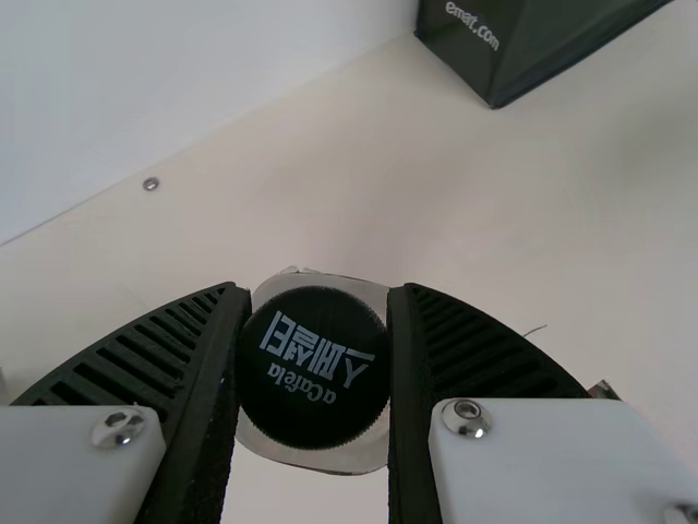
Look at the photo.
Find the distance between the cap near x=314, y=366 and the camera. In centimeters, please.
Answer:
10.0
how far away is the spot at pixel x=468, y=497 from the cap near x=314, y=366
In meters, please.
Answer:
0.050
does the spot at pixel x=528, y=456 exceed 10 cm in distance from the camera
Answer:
no
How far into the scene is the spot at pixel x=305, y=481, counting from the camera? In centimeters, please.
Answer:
30.0
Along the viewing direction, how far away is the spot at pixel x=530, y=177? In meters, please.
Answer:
0.387
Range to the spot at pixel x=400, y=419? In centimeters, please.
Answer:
7.6
